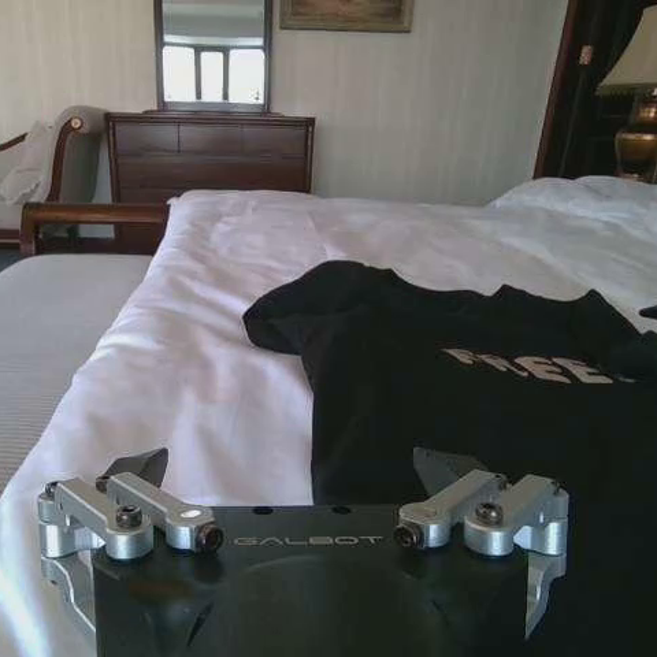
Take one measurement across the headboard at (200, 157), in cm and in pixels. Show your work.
Physical size: about 113.1 cm
Endpoints: (110, 157), (311, 157)
Size in the image = 311 - 110 = 201 px
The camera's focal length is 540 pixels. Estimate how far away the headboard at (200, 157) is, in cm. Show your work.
Depth = focal length * physical size / size in the image = 540 * 113.1 / 201 = 303.9 cm
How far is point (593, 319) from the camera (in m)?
0.615
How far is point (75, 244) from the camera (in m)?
3.506
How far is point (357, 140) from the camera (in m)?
3.497
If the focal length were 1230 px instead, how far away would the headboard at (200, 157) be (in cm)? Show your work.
Depth = focal length * physical size / size in the image = 1230 * 113.1 / 201 = 692.1 cm
